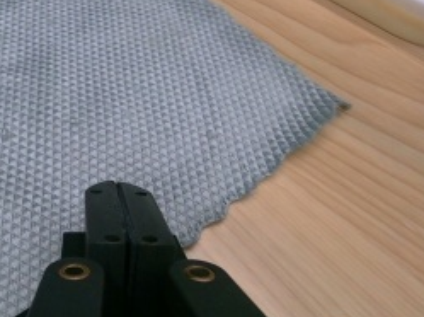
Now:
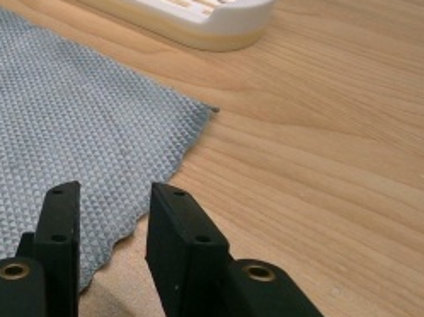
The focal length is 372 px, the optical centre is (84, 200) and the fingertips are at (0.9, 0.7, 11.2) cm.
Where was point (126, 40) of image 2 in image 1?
[313, 18]
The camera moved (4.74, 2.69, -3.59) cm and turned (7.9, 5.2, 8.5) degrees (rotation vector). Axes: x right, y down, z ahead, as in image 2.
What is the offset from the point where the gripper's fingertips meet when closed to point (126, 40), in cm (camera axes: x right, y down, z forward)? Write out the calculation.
Same point in image 1: (313, 18)
Lens distortion: small
With the camera's turn undone = (313, 18) rotated by (-7.9, -5.2, -8.5) degrees = (235, 59)
Disparity in x = 235 - 126 = 109 px
Pixels from centre = 235 - 84 = 151 px
Depth = (focal length * move right - pixels from centre * move ahead) / disparity = (372 * 4.74 - 151 * (-3.59)) / 109 = (1763.28 - (-542.09)) / 109 = 2305.37 / 109 = 21.2 cm
Right of the camera = (x - centre x) * depth / focal length = (126 - 84) * 21.2 / 372 = 2.4 cm
Down from the camera = (y - centre y) * depth / focal length = (40 - 200) * 21.2 / 372 = -9.1 cm
From the fingertips = (right, down, depth) - fingertips = (2.4, -9.1, 21.2) - (0.9, 0.7, 11.2) = (1.5, -9.8, 10.0) cm
Between the fingers? no
